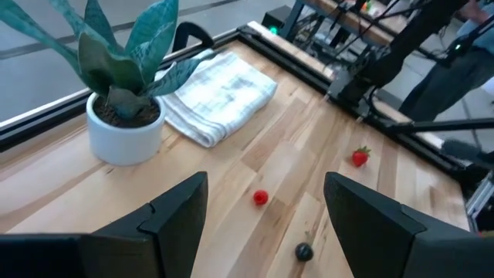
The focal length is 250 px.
The white cloth at column 227, row 89 is located 43.6 cm from the end effector's fingertips.
The potted plant at column 116, row 69 is located 19.6 cm from the end effector's fingertips.
